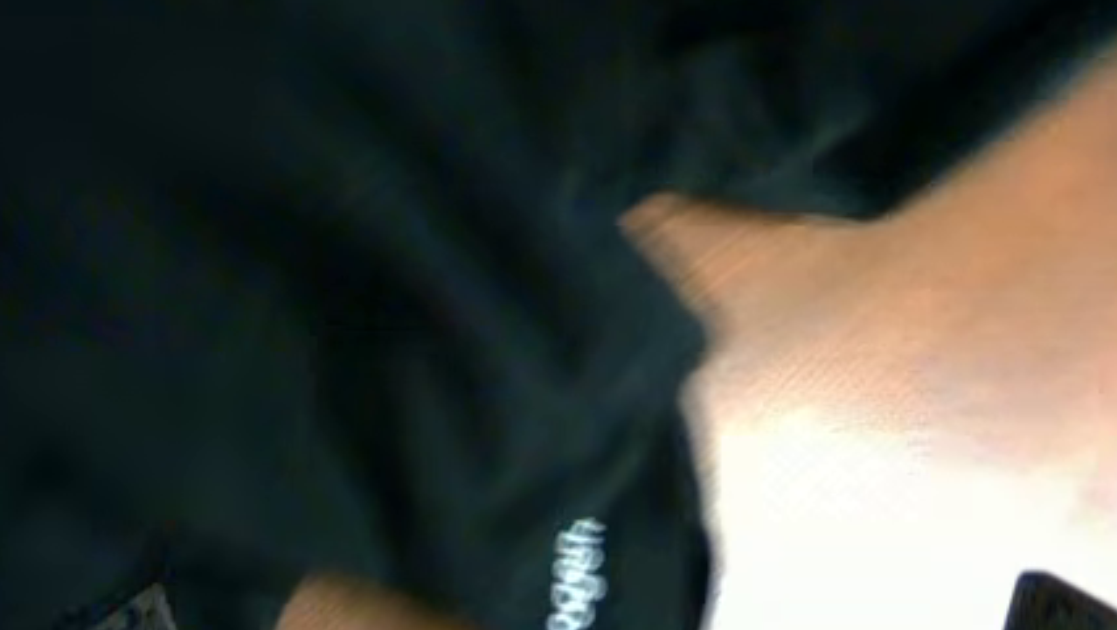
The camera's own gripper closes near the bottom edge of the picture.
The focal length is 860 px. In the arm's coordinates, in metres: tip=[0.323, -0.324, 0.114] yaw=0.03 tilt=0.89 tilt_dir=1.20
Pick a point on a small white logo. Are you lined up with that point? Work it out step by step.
Small white logo: at (580, 544)
Where the gripper would land, going straight down: (361, 620)
Error right in the picture ≈ 0.051 m
Error up in the picture ≈ 0.018 m
Picture right, in the arm's axes = (cos(yaw), sin(yaw)) = (cos(0.03), sin(0.03)) = (1.000, 0.030)
Picture up, in the arm's axes = (-sin(yaw), cos(yaw)) = (-0.030, 1.000)
Move = error right · picture right + error up · picture up = 0.051 · (1.000, 0.030) + 0.018 · (-0.030, 1.000) = (0.050, 0.020) m
Goal = tip + move = (0.323, -0.324) + (0.050, 0.020) = (0.373, -0.304) m
Length of the move = √(0.050² + 0.020²) = 0.054 m
Lined up (within 0.02 m)? 0.054 ≥ 0.02, so no
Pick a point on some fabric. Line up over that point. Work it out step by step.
Fabric: at (224, 329)
Where the gripper would land, going straight down: (361, 620)
Error right in the picture ≈ -0.040 m
Error up in the picture ≈ 0.061 m
Picture right, in the arm's axes = (cos(yaw), sin(yaw)) = (cos(0.03), sin(0.03)) = (1.000, 0.030)
Picture up, in the arm's axes = (-sin(yaw), cos(yaw)) = (-0.030, 1.000)
Move = error right · picture right + error up · picture up = -0.040 · (1.000, 0.030) + 0.061 · (-0.030, 1.000) = (-0.042, 0.060) m
Goal = tip + move = (0.323, -0.324) + (-0.042, 0.060) = (0.281, -0.264) m
Length of the move = √((-0.042)² + 0.060²) = 0.073 m
Lined up already (within 0.02 m)? 0.073 ≥ 0.02, so no
